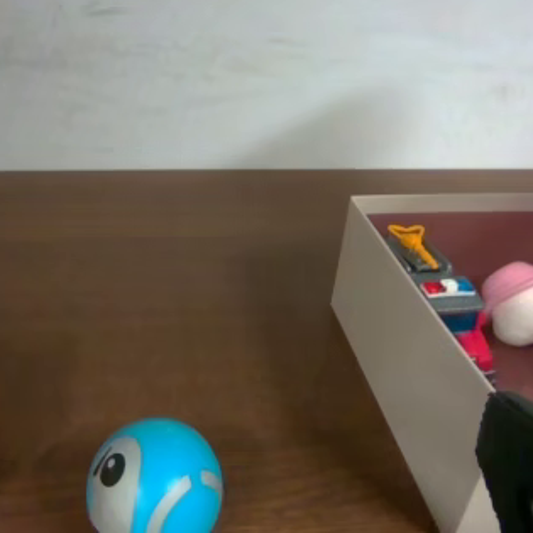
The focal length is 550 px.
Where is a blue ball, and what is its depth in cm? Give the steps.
Position in the image: (156, 471)
Edge pixels: (88, 475), (220, 475)
Span in the image = 220 − 88 = 132 px
True span ≈ 5.5 cm
Depth = focal length × true span ÷ span in the image = 550 × 5.5 ÷ 132 = 22.9 cm
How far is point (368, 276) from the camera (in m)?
0.34
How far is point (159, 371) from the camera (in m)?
0.35
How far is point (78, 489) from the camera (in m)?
0.27
